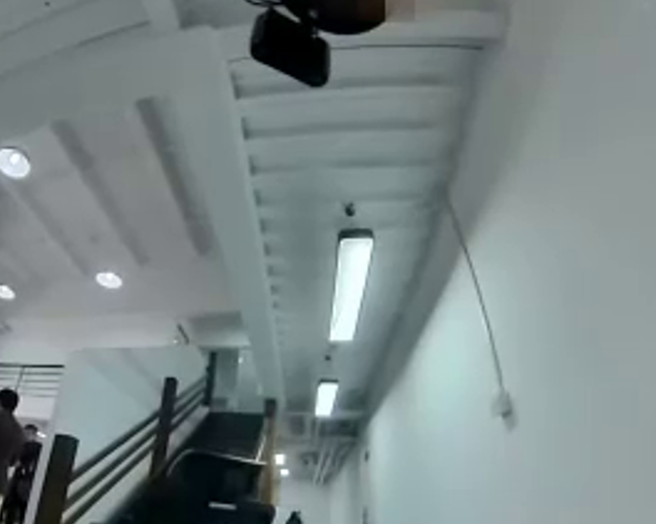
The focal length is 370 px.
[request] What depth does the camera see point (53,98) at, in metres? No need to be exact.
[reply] 1.34 metres
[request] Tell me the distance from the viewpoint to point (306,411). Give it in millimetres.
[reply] 4572 millimetres
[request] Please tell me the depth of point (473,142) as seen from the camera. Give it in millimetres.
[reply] 1900 millimetres
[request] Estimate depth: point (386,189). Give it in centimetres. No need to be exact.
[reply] 223 centimetres
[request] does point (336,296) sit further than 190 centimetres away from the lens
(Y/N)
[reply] Y
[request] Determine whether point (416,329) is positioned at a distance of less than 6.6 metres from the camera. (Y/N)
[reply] Y
